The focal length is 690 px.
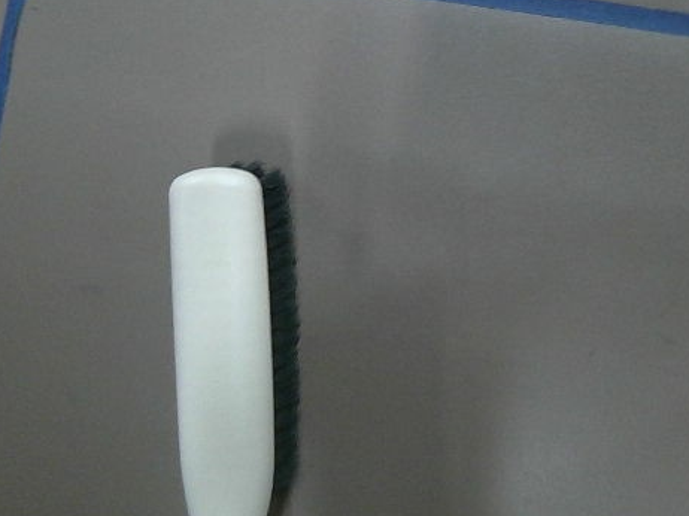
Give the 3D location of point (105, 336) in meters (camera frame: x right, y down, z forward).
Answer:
(-0.118, 0.038, 0.350)

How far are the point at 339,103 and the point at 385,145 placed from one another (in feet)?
0.098

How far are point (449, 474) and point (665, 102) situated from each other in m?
0.194

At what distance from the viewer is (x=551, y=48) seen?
0.303 metres

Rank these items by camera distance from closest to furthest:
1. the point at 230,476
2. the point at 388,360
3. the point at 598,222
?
the point at 230,476, the point at 598,222, the point at 388,360

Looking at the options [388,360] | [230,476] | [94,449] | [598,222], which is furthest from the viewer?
[94,449]

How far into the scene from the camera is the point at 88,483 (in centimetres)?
35.5

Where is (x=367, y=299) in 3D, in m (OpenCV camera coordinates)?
(0.011, 0.019, 0.325)

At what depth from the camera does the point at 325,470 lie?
1.089ft

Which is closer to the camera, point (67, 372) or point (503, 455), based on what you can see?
point (503, 455)

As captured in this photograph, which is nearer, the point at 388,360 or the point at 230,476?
the point at 230,476

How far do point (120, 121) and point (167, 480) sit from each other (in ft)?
0.584

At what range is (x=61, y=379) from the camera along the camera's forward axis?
1.167 ft

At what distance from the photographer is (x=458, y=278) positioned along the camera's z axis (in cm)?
31.6

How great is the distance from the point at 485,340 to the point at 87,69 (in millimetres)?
236

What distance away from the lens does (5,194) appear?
35.8cm

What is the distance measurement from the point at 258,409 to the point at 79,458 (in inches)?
5.01

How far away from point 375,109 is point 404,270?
77mm

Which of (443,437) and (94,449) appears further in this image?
(94,449)

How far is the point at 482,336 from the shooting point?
31.5 centimetres

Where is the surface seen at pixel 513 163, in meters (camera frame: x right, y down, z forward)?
(0.077, -0.043, 0.309)

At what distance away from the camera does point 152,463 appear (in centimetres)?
34.8

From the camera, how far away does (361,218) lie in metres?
0.323
